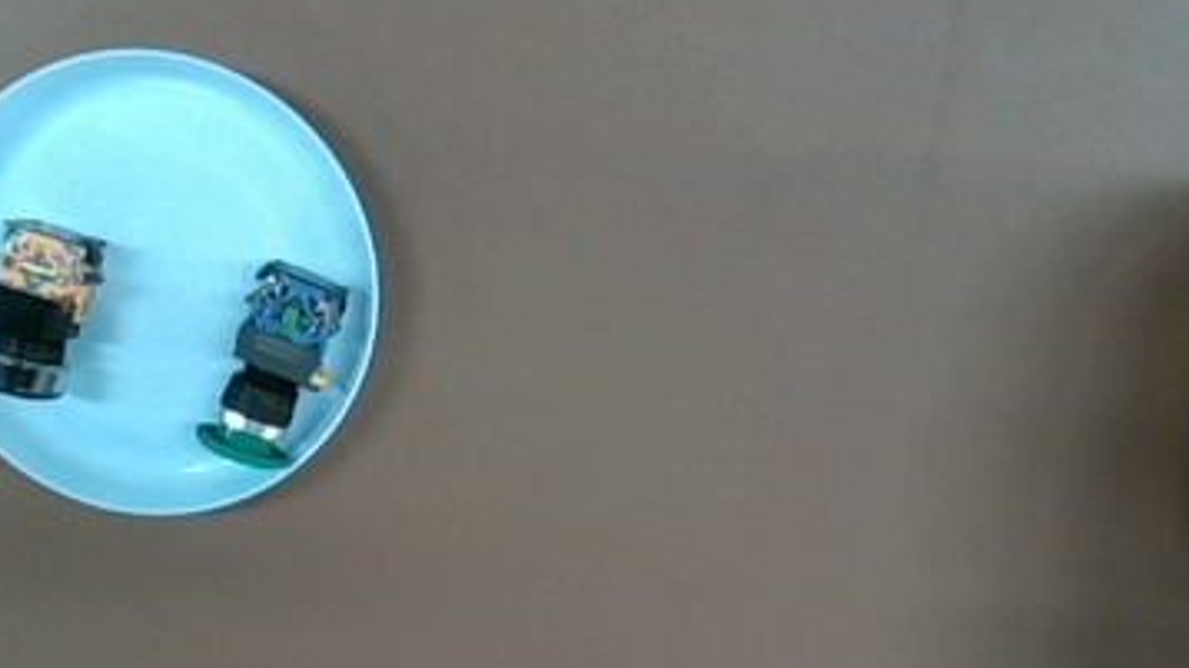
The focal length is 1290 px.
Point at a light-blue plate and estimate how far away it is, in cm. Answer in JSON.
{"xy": [154, 151], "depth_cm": 51.3}
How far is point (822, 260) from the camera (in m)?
0.518
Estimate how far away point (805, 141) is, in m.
0.509
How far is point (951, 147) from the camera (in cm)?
50.8
